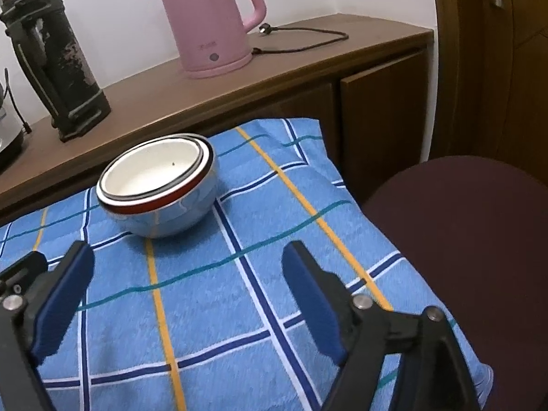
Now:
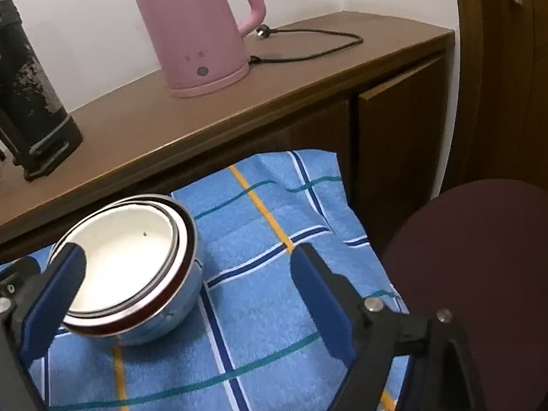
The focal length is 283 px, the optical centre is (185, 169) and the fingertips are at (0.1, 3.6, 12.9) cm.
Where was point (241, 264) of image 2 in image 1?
[245, 185]
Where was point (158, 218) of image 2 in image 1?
[186, 146]
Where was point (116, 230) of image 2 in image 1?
[150, 162]
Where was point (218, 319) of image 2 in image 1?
[228, 219]
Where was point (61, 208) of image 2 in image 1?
[94, 159]
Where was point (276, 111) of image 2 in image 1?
[270, 88]
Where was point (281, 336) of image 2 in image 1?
[275, 228]
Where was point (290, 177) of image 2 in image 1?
[282, 136]
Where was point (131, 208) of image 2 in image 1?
[164, 141]
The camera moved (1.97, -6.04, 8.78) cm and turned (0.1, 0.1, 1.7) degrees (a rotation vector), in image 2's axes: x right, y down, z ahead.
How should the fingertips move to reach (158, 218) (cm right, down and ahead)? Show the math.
Same point in image 1: (186, 146)
Lens distortion: small
Without the rotation = (186, 146) rotated by (-0.1, -0.1, -1.7) degrees = (185, 146)
Disparity in y = 146 − 218 = -72 px
Pixels from centre = 146 − 169 = -23 px
Depth = (focal length × move down − pixels from centre × move ahead) ÷ disparity = (283 × (-6.04) − (-23) × 8.78) ÷ (-72) = (-1709.32 − (-201.94)) ÷ (-72) = -1507.38 ÷ (-72) = 20.9 cm
Right of the camera = (x − centre x) × depth ÷ focal length = (158 − 185) × 20.9 ÷ 283 = -2.0 cm
Down from the camera = (y − centre y) × depth ÷ focal length = (218 − 169) × 20.9 ÷ 283 = 3.6 cm
Offset = (right, down, depth) − fingertips = (-2.0, 3.6, 20.9) − (0.1, 3.6, 12.9) = (-2.1, 0.0, 8.0) cm
Between the fingers? no
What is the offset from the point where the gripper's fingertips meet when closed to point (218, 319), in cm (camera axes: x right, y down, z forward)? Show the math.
Same point in image 1: (228, 219)
Lens distortion: too large to triangulate
Depth by eye ≈ 18.4 cm
Right of the camera ≈ 2.4 cm
Down from the camera ≈ 10.9 cm
Offset = (right, down, depth) − fingertips = (2.4, 10.9, 18.4) − (0.1, 3.6, 12.9) = (2.3, 7.3, 5.5) cm
Between the fingers? no
